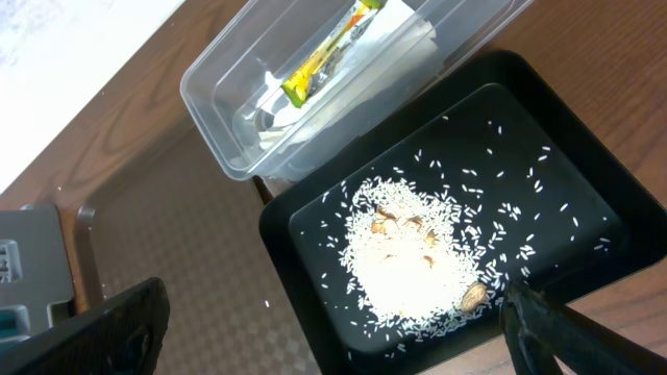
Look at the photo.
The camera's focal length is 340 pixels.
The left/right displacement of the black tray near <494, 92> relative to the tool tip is 14.5cm to the right.
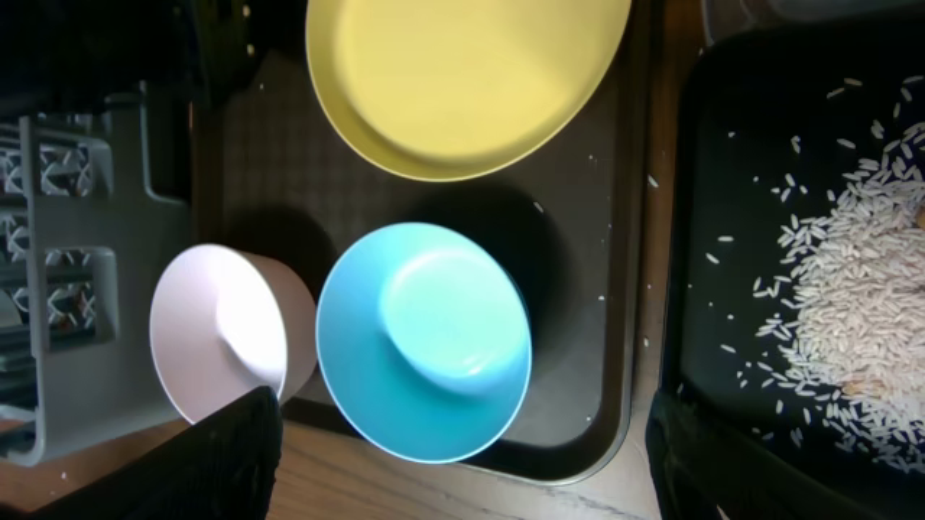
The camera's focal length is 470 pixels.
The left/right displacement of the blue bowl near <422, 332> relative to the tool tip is 2.2cm to the left.
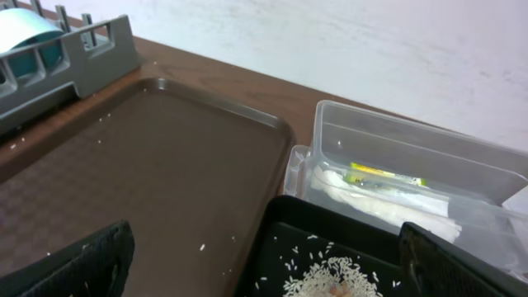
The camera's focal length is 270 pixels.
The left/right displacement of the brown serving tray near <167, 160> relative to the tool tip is 13.0cm to the left.
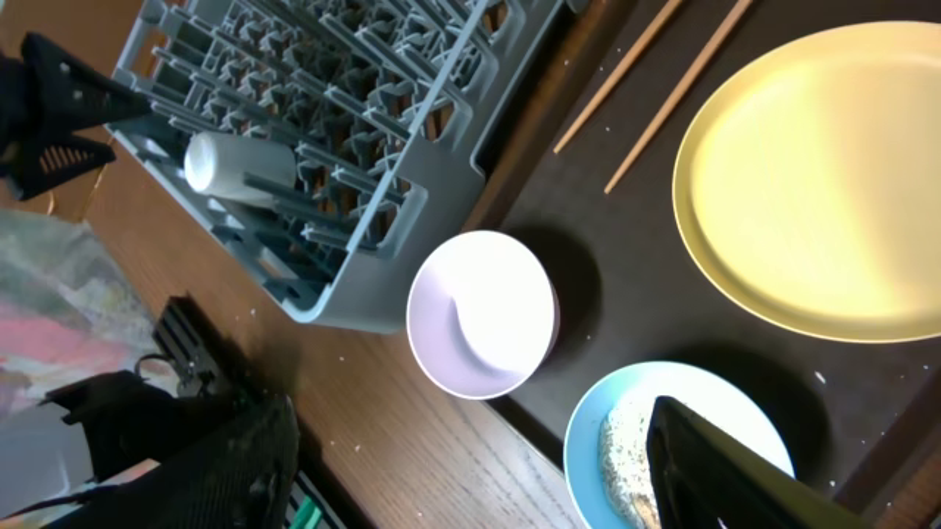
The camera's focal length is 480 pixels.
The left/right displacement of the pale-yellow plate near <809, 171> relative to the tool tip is 21.1cm to the right.
